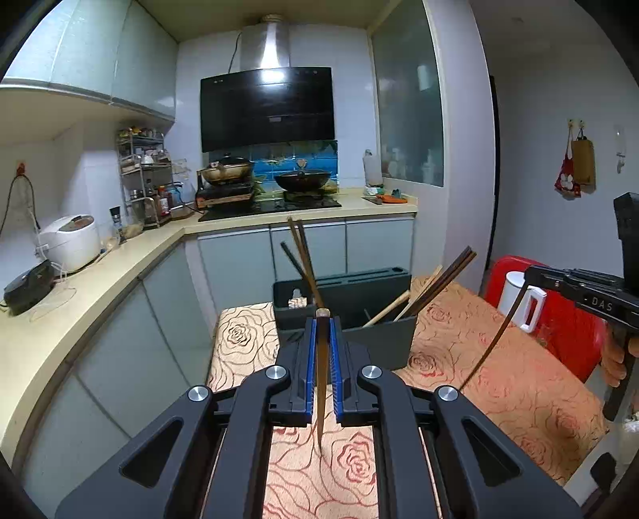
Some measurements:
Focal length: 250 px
3D dist pixel (356,237) to pixel (195,202) (meters): 1.07
pixel (443,258) / pixel (195,160) distance (meters): 1.63
sensor-to-pixel (443,258) distance (meters): 1.04
camera proximity pixel (195,202) vs pixel (487,137): pixel (487,137)
pixel (126,172) observed depth (meters): 0.97
depth of pixel (356,237) (meters): 1.23
pixel (195,160) depth estimate (meters): 1.43
pixel (323,99) camera distance (meters): 1.31
